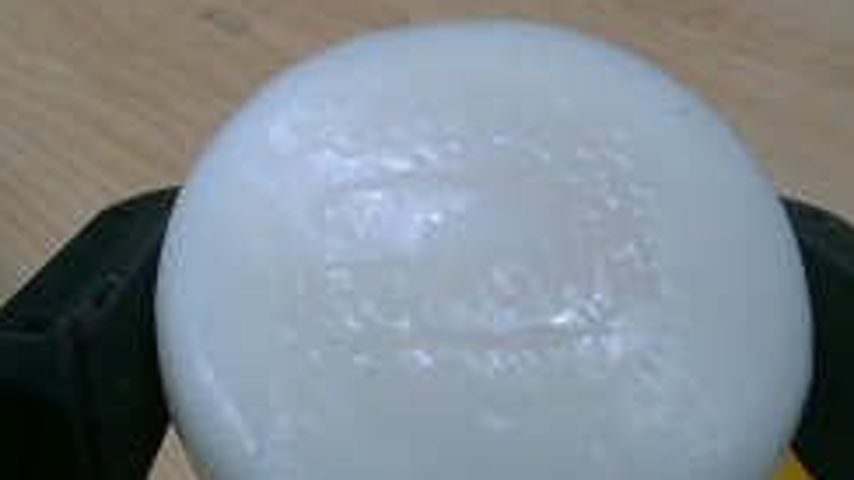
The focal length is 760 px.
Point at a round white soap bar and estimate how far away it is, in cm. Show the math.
Location: (484, 327)
Edges: (159, 324), (806, 324)
Size in the image = 806 - 159 = 647 px
Real size: about 6.2 cm
Depth = focal length * real size / size in the image = 760 * 6.2 / 647 = 7.3 cm
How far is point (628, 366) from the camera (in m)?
0.067
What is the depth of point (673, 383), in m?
0.067
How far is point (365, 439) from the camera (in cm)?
6.5
